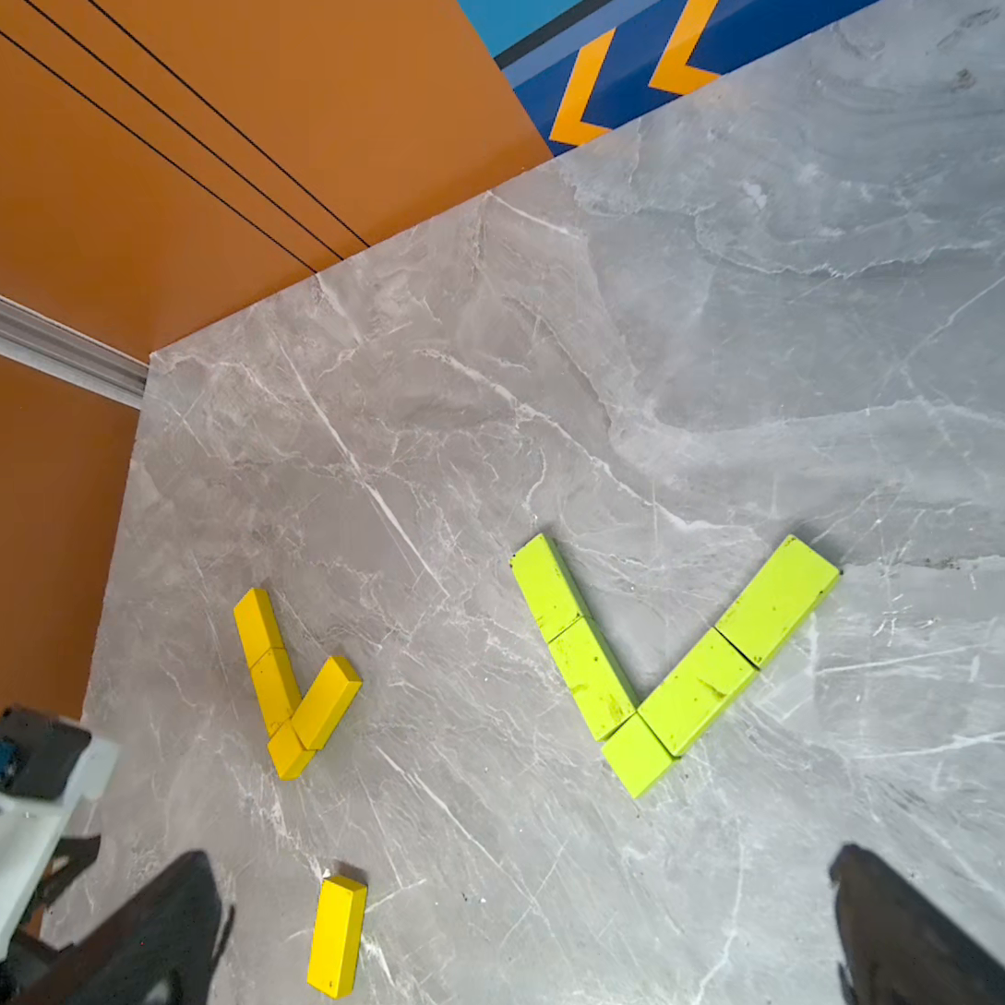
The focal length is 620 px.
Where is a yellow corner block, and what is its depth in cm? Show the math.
Position in the image: (333, 692)
Endpoints: (300, 742), (349, 664)
Size in pixels = sqrt((349 - 300)^2 + (742 - 664)^2) = 92 px
Actual size: about 6.9 cm
Depth = focal length * actual size / size in pixels = 620 * 6.9 / 92 = 46.5 cm
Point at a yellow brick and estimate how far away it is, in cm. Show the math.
Position in the image: (597, 685)
Endpoints: (566, 629), (619, 725)
Size in pixels = sqrt((619 - 566)^2 + (725 - 629)^2) = 110 px
Actual size: about 6.0 cm
Depth = focal length * actual size / size in pixels = 620 * 6.0 / 110 = 33.8 cm
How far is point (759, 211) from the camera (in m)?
0.394
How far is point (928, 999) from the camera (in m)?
0.073
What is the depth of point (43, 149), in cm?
50.8
